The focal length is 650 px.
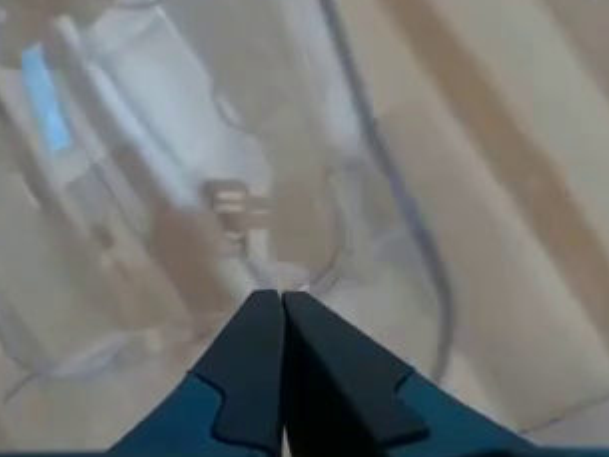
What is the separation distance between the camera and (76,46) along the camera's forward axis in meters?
0.233

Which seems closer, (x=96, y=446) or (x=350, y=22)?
(x=350, y=22)

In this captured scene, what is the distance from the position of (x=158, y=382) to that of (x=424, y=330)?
102 mm

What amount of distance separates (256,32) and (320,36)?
0.023 metres

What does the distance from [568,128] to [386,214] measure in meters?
0.068

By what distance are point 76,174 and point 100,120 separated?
0.89 inches

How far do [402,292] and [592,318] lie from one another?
2.57 inches

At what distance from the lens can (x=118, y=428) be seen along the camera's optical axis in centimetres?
25.0

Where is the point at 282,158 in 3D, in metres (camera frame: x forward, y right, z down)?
(0.236, -0.009, -0.026)

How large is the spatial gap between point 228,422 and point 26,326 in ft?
0.690

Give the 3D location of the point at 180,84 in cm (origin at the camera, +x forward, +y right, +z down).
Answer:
(23.4, -4.6, -5.3)

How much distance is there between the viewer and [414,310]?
241 millimetres

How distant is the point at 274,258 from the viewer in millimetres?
240

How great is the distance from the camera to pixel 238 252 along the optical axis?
0.789 feet

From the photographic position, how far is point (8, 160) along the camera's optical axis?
0.238 meters

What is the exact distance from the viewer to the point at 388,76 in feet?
0.761

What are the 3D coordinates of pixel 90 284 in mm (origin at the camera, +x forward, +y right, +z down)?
(243, -83, 22)

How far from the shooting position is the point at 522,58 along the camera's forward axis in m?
0.230

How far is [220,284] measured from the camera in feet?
0.794
